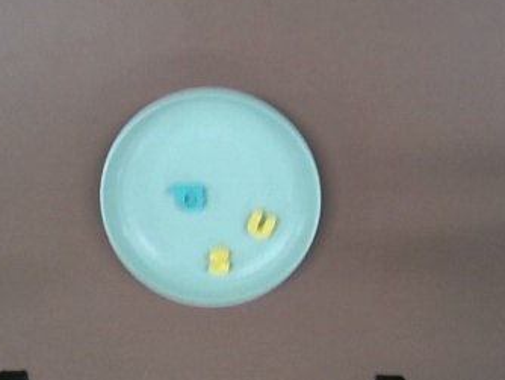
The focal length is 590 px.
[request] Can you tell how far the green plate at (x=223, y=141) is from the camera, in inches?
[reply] 21.2
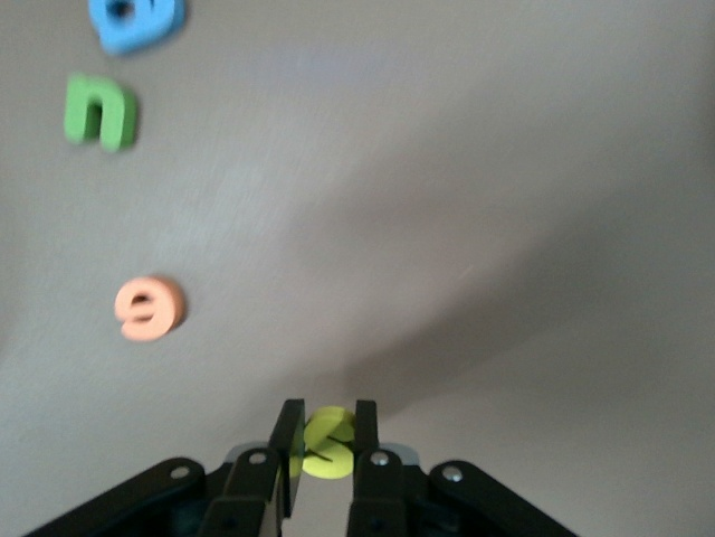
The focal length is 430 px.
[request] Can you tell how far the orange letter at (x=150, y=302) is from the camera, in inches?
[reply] 7.2
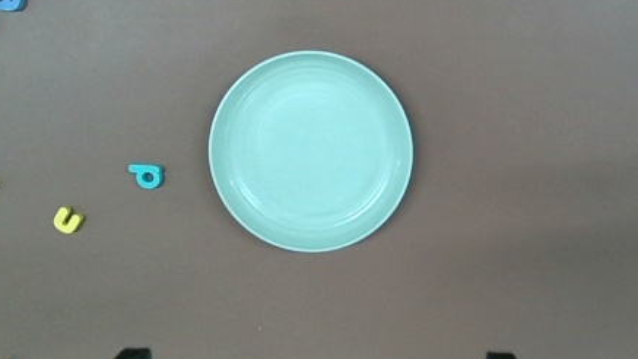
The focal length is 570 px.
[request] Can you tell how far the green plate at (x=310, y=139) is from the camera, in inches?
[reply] 22.5
